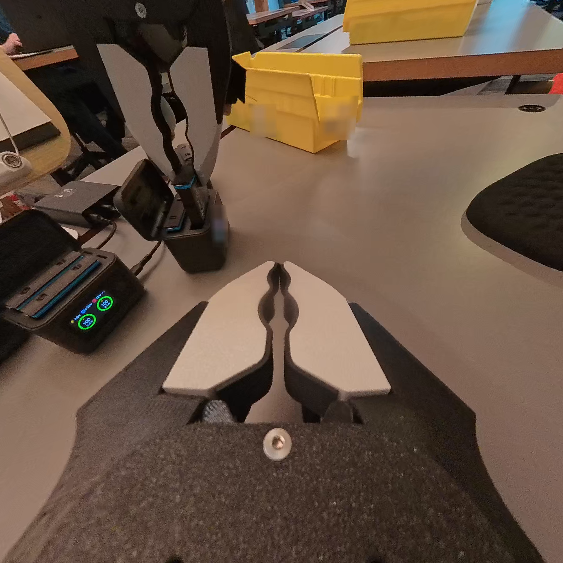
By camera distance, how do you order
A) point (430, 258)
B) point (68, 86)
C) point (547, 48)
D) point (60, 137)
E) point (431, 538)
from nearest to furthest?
1. point (431, 538)
2. point (430, 258)
3. point (60, 137)
4. point (547, 48)
5. point (68, 86)

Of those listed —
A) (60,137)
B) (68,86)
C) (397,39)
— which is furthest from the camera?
(68,86)

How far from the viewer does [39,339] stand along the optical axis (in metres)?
0.213

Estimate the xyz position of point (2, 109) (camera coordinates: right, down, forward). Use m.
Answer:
(-0.249, -0.153, 0.211)

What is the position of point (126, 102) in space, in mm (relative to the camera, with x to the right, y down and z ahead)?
(-107, -124, 163)

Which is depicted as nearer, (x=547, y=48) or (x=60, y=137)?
(x=60, y=137)

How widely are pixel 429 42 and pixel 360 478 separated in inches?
33.06

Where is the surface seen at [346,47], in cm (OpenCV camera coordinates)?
(17.4, -62.4, 63.1)

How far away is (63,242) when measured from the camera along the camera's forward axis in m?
0.207

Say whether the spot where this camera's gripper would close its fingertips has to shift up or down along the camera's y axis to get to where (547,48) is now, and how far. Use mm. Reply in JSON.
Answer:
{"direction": "up", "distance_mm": 378}

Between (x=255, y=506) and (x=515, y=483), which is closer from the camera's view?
(x=255, y=506)

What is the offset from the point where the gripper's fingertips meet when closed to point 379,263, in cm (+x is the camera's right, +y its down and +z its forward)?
(9.5, -0.8, 8.1)

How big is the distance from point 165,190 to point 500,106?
0.577 m

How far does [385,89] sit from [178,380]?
2.365ft

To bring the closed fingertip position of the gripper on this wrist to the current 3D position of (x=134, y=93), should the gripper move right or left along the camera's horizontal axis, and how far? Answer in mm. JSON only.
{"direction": "left", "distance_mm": 99}

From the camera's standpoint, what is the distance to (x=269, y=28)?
2.665 metres

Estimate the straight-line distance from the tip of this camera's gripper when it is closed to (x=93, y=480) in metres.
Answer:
0.114

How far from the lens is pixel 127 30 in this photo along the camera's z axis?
142 millimetres

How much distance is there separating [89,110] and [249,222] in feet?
6.913

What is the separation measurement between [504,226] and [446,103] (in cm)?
39.6

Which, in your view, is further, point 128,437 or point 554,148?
point 554,148

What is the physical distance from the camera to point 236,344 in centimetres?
7.6

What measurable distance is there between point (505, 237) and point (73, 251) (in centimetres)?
38.0

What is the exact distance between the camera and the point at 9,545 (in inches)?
5.06

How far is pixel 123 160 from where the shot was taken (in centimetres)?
46.3

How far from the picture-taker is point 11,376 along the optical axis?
0.193m

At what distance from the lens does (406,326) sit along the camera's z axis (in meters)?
0.182
